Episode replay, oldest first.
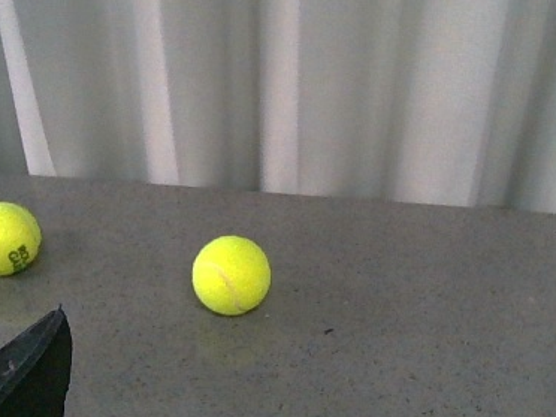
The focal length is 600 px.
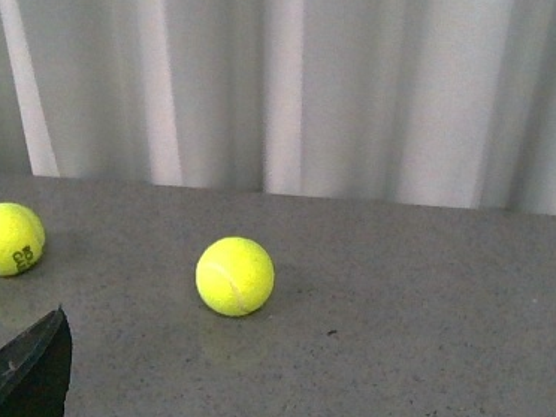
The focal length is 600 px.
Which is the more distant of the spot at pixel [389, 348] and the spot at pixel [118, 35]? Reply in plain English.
Looking at the spot at pixel [389, 348] and the spot at pixel [118, 35], the one further back is the spot at pixel [118, 35].
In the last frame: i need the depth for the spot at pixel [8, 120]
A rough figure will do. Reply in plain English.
The z-distance from the camera to the spot at pixel [8, 120] is 74 centimeters.
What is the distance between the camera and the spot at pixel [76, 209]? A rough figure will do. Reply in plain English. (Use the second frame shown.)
The camera's distance to the spot at pixel [76, 209] comes out to 69 centimeters.
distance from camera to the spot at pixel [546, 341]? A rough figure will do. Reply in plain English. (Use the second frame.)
The camera depth at the spot at pixel [546, 341] is 52 centimeters.
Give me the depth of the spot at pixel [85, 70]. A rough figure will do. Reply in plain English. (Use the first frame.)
The distance between the lens and the spot at pixel [85, 70] is 68 centimeters.
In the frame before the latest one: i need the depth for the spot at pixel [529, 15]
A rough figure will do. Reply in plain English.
The spot at pixel [529, 15] appears at a camera distance of 61 centimeters.
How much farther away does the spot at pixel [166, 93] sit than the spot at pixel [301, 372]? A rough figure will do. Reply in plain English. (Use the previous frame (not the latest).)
The camera's distance to the spot at pixel [166, 93] is greater than its distance to the spot at pixel [301, 372] by 19 centimeters.
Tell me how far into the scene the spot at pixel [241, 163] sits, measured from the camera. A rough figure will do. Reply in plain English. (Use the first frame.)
The range from the camera to the spot at pixel [241, 163] is 74 centimeters.
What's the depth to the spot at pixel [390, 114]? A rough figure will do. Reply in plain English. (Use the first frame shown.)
The camera sees the spot at pixel [390, 114] at a depth of 68 centimeters.
